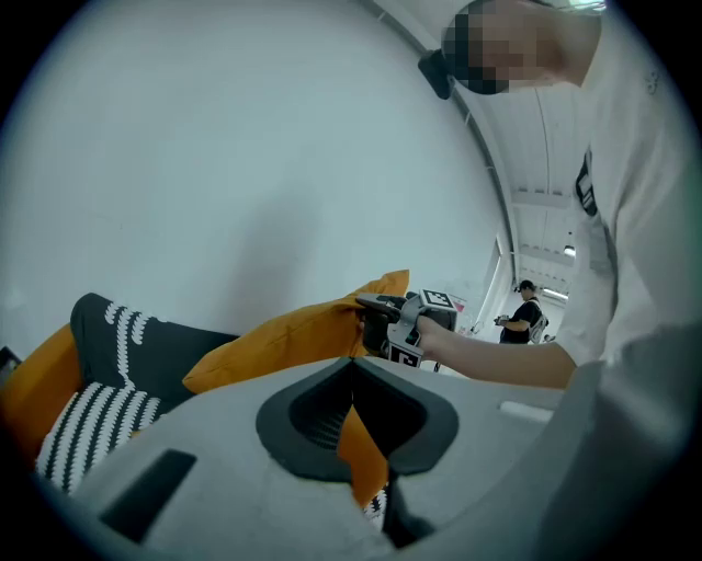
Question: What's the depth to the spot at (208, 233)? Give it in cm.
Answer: approximately 45.6 centimetres

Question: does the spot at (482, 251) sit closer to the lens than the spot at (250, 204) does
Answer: nope

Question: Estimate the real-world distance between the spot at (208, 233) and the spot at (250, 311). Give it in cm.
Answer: approximately 33.0 centimetres

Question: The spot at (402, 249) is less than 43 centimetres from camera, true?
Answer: nope

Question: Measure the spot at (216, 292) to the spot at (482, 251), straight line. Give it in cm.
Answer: approximately 238.0 centimetres

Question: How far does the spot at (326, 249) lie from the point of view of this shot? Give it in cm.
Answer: approximately 70.0 centimetres

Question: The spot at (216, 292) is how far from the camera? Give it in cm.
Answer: approximately 50.8 centimetres

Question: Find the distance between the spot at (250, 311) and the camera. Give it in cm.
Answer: approximately 59.1 centimetres

